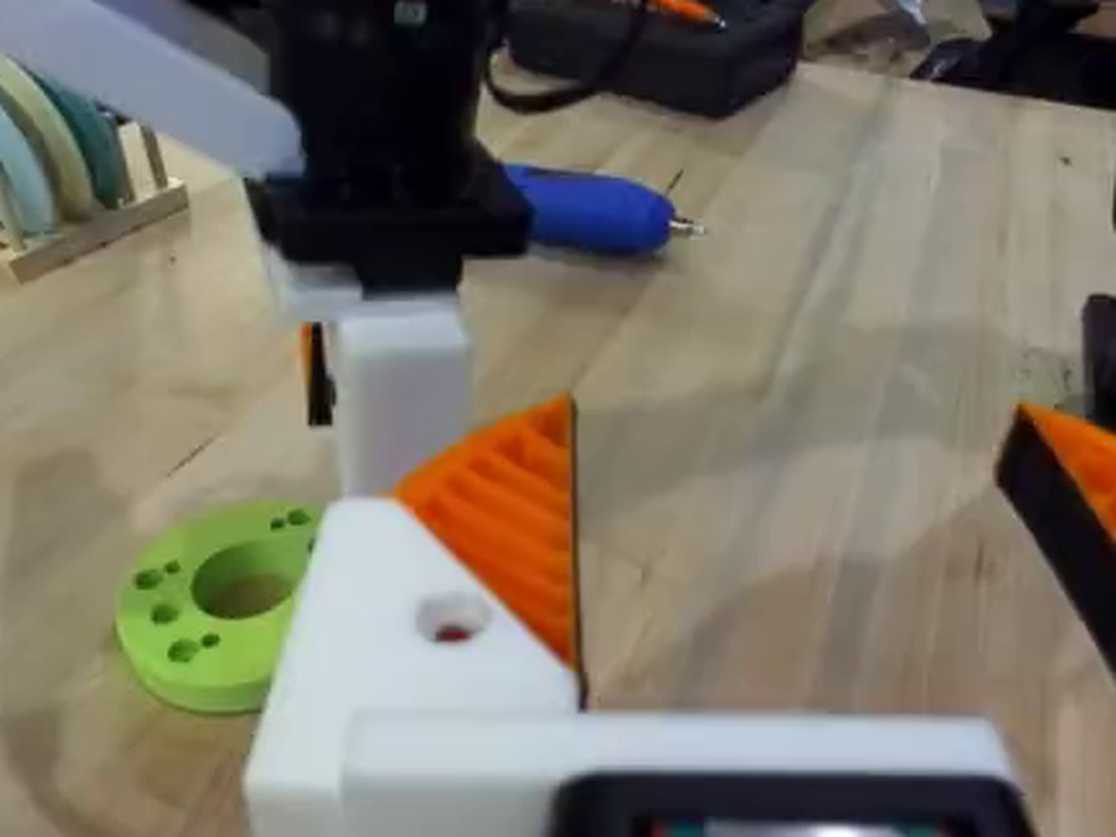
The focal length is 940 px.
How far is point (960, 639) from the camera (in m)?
0.358
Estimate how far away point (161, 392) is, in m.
0.463
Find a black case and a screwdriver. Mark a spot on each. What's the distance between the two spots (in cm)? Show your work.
Black case: pixel (702, 68), depth ~ 78.5 cm
Screwdriver: pixel (599, 215), depth ~ 56.9 cm
Offset across the image ~ 18.6 cm
Depth offset = 78.5 - 56.9 = 21.6 cm
Total distance = sqrt(offset across the image**2 + depth offset**2) = sqrt(18.6**2 + 21.6**2) = 28.5 cm
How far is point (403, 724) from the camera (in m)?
0.105
